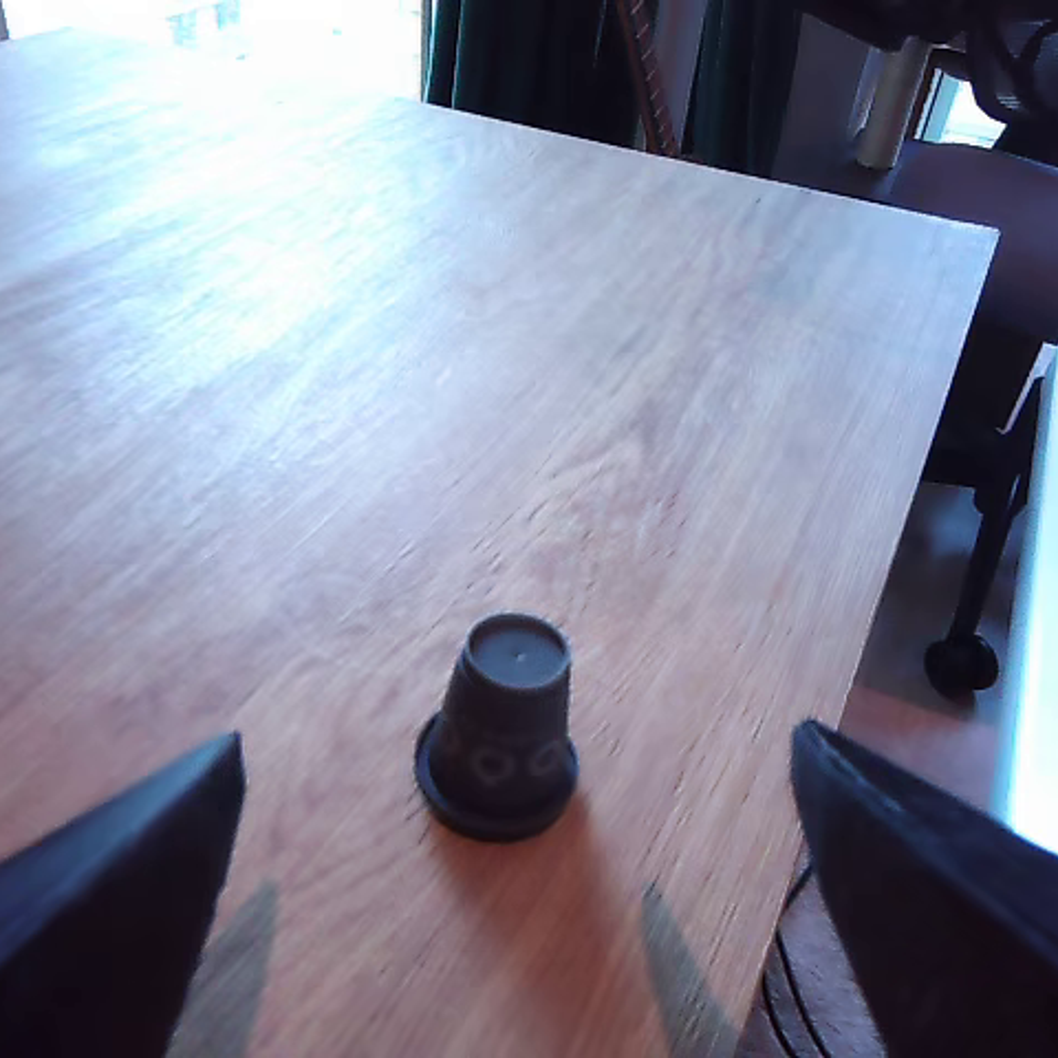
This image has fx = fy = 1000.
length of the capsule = 1.9 inches.
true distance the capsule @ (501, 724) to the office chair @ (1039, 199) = 44.5 inches.
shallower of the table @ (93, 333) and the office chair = The table.
